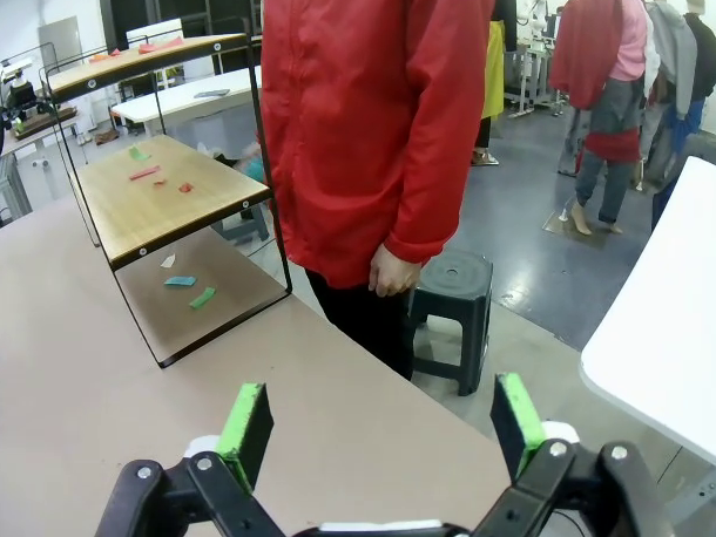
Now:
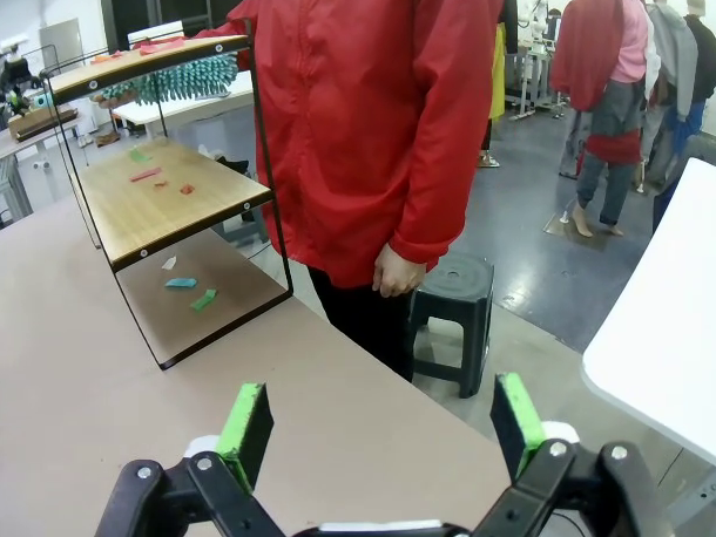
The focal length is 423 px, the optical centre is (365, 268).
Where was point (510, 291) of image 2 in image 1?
[509, 289]
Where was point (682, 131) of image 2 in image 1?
[681, 130]
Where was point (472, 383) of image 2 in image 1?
[471, 381]
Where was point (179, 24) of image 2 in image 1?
[177, 21]
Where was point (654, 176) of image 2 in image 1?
[653, 174]
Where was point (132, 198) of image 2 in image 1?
[131, 197]
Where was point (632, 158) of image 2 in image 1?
[631, 157]
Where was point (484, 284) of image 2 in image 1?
[483, 282]
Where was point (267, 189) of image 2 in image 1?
[265, 187]
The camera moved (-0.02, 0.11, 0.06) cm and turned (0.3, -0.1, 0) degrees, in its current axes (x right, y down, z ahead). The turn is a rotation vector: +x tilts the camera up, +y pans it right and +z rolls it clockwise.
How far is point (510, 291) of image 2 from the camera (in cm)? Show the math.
Same point in image 1: (509, 289)
Lens distortion: small
Without the rotation = (509, 289) rotated by (-0.3, 0.1, 0) degrees = (510, 291)
Shift in x = 510 - 510 = 0 px, too small to triangulate
Depth ~ 186.2 cm
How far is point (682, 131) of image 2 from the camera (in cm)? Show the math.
Same point in image 1: (681, 130)
Lens distortion: too large to triangulate
Depth ~ 239.6 cm
